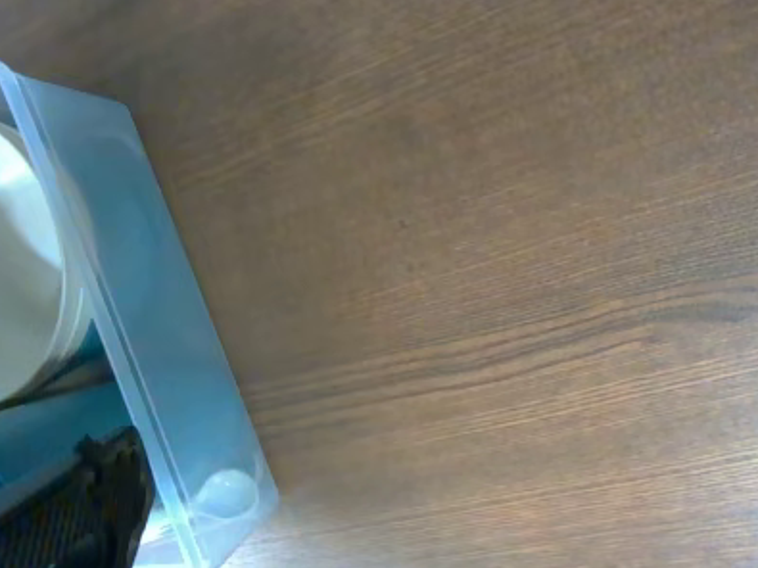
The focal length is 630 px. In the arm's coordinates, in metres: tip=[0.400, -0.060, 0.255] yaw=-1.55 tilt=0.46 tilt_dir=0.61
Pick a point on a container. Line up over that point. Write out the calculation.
Container: pixel (73, 125)
Going straight down, the gripper lands at: (577, 273)
Gap right in the picture: about -0.283 m
Gap up in the picture: about 0.082 m
Picture right, in the arm's axes = (cos(yaw), sin(yaw)) = (cos(-1.55), sin(-1.55)) = (0.021, -1.000)
Picture up, in the arm's axes = (-sin(yaw), cos(yaw)) = (1.000, 0.021)
Move = gap right * picture right + gap up * picture up = -0.283 * (0.021, -1.000) + 0.082 * (1.000, 0.021) = (0.076, 0.285) m
New position = tip + move = (0.400, -0.060) + (0.076, 0.285) = (0.476, 0.225) m
Distance to move = sqrt(0.076^2 + 0.285^2) = 0.295 m
Lined up to begin with (within 0.02 m)? 0.295 >= 0.02, so no
